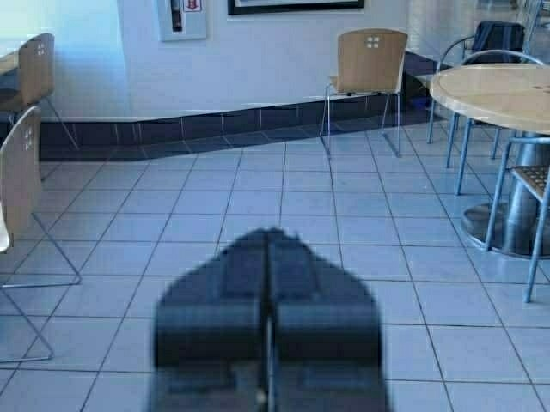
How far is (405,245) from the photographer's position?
8.090 ft

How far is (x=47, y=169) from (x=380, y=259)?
2.019 meters

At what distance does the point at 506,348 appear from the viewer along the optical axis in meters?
1.876

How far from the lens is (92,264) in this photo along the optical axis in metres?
2.392

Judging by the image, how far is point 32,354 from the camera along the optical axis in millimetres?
1914

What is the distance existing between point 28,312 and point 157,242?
0.629m

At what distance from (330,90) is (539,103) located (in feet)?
5.618

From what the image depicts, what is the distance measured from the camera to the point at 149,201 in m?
2.897

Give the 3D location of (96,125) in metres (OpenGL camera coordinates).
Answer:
(-1.082, 0.589, -3.468)

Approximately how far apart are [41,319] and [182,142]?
1.747m

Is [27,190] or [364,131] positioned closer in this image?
[27,190]

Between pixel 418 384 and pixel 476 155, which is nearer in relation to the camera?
pixel 418 384

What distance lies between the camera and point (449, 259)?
2.357m

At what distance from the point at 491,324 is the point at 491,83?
1010 millimetres

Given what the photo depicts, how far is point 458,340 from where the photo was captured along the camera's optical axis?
1917 millimetres

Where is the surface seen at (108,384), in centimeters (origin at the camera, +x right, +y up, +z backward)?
(-52.0, -51.1, -178.7)

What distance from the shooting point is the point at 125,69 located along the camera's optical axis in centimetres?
331.6

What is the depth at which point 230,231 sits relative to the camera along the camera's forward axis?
2609 mm

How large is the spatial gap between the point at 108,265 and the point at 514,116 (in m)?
1.674

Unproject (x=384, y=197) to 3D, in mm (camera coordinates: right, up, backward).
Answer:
(555, 122, -2863)

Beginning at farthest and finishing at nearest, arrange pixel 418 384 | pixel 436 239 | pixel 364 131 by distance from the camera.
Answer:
pixel 364 131, pixel 436 239, pixel 418 384

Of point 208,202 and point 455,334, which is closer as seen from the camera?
point 455,334

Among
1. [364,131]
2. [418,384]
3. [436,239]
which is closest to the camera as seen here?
[418,384]
